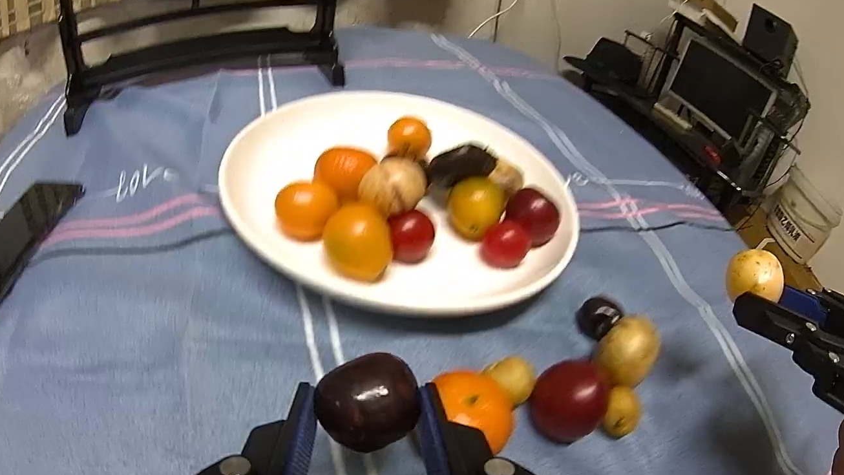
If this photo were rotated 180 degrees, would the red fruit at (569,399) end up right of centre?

no

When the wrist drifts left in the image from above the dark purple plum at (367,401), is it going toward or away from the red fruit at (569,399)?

away from

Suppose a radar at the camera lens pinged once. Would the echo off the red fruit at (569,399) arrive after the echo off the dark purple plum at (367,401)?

yes

